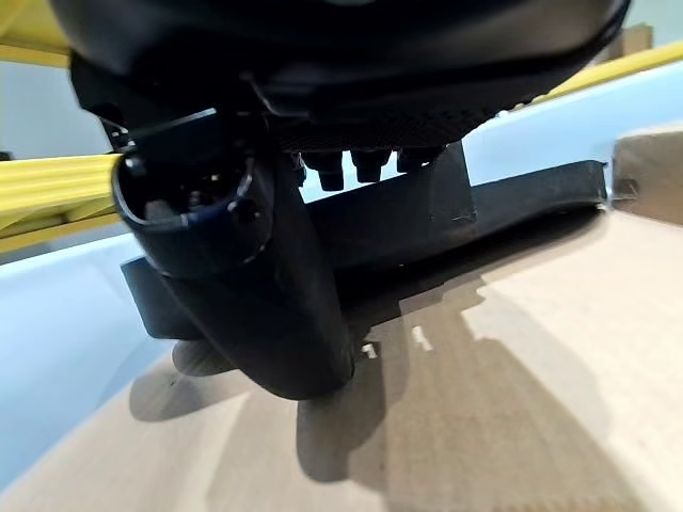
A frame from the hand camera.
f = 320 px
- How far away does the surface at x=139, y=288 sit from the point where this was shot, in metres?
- Around 0.137 m.
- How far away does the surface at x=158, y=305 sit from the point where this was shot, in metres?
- Around 0.140 m.
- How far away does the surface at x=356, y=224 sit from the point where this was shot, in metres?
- Around 0.133 m.
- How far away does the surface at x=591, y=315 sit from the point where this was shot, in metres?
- Around 0.096 m.
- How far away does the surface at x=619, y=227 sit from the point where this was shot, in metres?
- Around 0.144 m.
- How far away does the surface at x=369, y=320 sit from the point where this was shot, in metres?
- Around 0.135 m.
